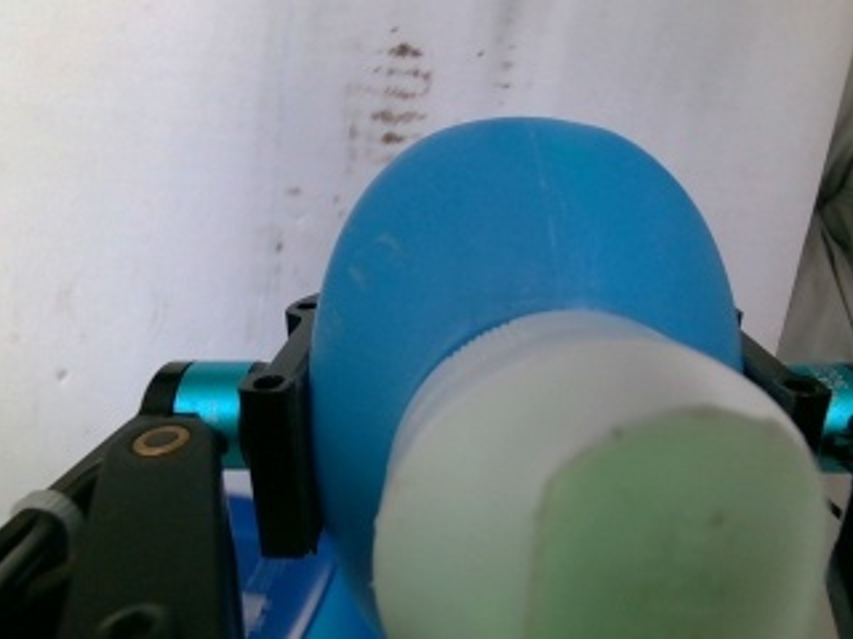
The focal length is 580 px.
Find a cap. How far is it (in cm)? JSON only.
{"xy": [611, 491], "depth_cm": 5.1}
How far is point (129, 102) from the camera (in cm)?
30.5
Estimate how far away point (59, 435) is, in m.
0.337
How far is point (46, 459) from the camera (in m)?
0.339
